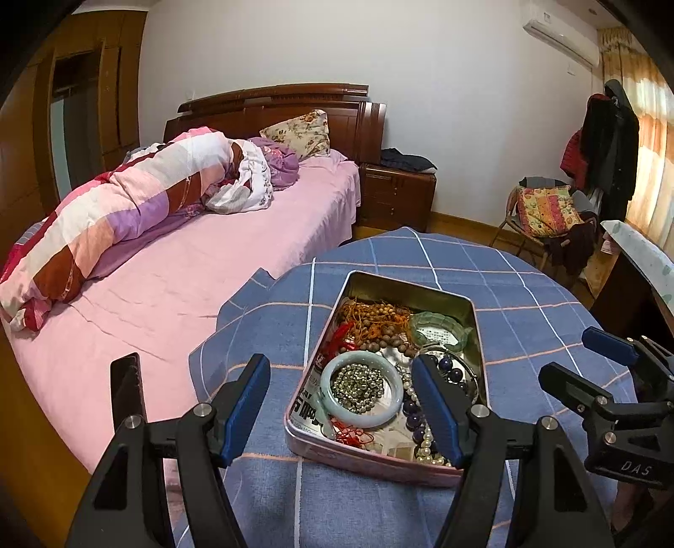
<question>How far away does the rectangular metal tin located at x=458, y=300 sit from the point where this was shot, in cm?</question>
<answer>Around 28 centimetres.</answer>
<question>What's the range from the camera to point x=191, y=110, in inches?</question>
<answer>Depth: 65 inches.</answer>
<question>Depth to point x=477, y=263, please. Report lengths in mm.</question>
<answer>About 416 millimetres from the camera.</answer>
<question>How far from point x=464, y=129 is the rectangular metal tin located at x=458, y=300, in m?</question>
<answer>Approximately 2.04 metres.</answer>
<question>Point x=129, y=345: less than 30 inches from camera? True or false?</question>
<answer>true</answer>
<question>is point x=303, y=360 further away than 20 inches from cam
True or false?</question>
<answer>false</answer>
